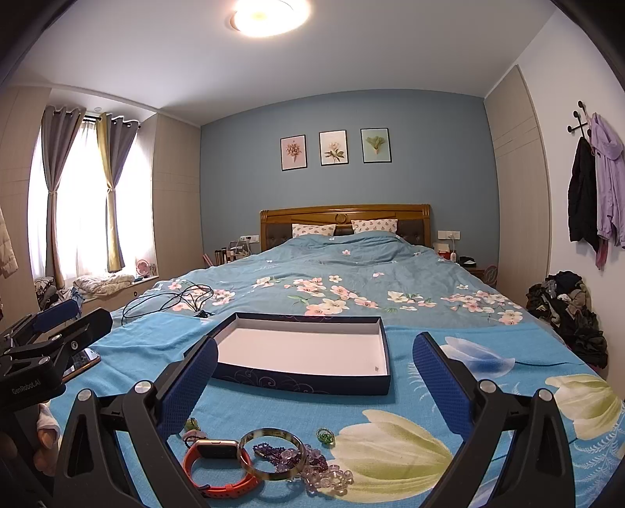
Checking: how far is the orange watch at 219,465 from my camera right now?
0.16 m
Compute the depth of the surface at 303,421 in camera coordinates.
0.23 m
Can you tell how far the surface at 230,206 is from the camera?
2.77 m
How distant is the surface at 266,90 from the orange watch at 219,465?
2.87 m
